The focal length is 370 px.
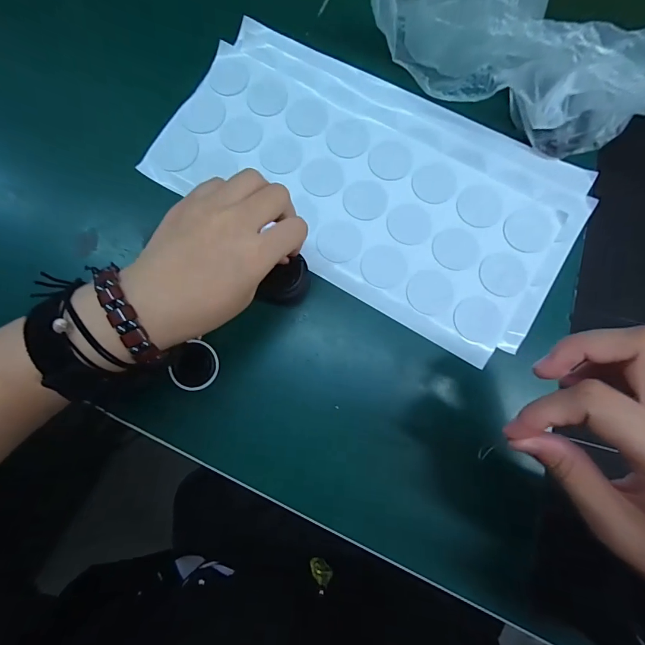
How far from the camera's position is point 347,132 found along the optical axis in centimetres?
32.0

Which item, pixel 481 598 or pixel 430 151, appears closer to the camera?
pixel 481 598

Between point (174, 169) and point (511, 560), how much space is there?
400 mm

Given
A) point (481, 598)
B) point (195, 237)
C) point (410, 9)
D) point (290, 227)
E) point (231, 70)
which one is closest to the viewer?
point (195, 237)

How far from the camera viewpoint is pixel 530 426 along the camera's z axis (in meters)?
0.169

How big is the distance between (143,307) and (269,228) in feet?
0.278

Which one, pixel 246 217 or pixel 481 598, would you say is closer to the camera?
pixel 246 217

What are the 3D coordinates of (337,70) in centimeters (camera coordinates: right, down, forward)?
(1.2, -22.2, 33.1)

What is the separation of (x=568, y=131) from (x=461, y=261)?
0.126 m

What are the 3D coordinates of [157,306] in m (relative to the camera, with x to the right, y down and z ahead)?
(-0.091, -0.009, 0.201)

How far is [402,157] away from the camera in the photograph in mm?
314

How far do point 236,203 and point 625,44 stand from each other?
11.48 inches

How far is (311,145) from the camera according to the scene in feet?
1.044

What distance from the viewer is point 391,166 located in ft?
1.028

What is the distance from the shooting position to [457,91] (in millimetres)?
297

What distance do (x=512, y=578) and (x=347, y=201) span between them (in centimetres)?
30.3

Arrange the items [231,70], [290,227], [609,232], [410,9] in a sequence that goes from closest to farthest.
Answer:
[290,227] → [410,9] → [231,70] → [609,232]

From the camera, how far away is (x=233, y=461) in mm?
314

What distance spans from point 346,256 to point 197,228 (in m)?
0.129

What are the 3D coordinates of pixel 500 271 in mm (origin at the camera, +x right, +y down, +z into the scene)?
(140, -40, 295)

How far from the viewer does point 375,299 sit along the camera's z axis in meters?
0.297

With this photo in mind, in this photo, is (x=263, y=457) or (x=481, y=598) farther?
(x=263, y=457)

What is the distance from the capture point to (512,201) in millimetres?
305
